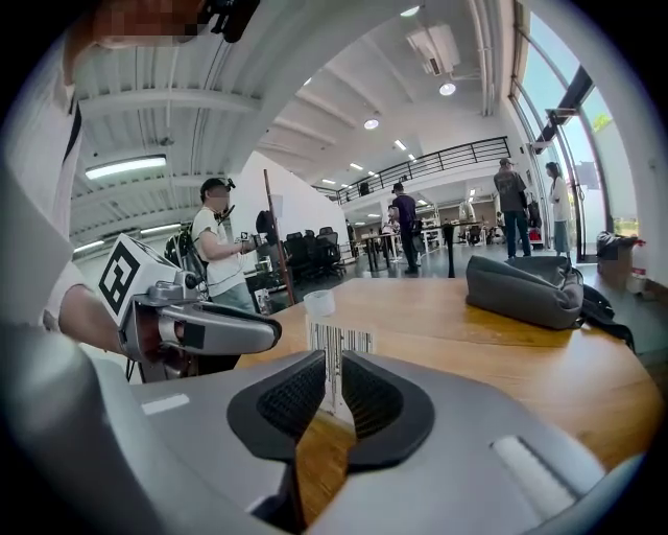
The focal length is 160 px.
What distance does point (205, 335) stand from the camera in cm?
9.9

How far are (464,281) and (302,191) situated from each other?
4.153 meters

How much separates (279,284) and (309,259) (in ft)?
5.557

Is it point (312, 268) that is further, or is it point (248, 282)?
point (312, 268)

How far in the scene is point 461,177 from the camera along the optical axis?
372.4cm

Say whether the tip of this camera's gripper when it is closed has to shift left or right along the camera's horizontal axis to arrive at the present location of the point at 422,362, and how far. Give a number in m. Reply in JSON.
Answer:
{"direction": "right", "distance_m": 0.161}

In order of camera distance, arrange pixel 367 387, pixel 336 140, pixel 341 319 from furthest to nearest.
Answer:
pixel 336 140
pixel 341 319
pixel 367 387

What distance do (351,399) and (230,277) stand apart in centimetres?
130.2

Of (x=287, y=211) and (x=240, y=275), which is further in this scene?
(x=287, y=211)

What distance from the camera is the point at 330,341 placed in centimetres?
16.5

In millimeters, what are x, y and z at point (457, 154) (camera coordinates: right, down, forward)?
(4034, -3830, 3648)

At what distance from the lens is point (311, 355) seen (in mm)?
96

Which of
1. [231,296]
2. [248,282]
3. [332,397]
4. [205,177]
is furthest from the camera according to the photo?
[205,177]

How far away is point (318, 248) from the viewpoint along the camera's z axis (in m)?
3.279

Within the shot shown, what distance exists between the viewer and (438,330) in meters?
0.302

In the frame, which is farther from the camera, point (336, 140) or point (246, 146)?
point (336, 140)

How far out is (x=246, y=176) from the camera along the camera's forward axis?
100.81 inches

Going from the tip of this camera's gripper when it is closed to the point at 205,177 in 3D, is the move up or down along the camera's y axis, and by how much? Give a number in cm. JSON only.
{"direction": "up", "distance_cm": 184.0}

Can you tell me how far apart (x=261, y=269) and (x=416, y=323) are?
2100 millimetres

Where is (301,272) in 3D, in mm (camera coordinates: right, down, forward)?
(-670, 22, 3133)

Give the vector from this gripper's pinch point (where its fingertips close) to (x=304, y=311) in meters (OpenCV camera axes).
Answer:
(-0.108, 0.103, 0.481)

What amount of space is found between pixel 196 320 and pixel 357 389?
12.7 centimetres

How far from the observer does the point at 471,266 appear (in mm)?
360

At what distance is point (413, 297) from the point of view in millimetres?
513

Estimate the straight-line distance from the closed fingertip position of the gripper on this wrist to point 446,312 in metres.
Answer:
0.400

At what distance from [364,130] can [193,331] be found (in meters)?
6.235

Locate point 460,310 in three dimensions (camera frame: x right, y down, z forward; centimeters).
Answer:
(33.7, 10.6, 34.7)
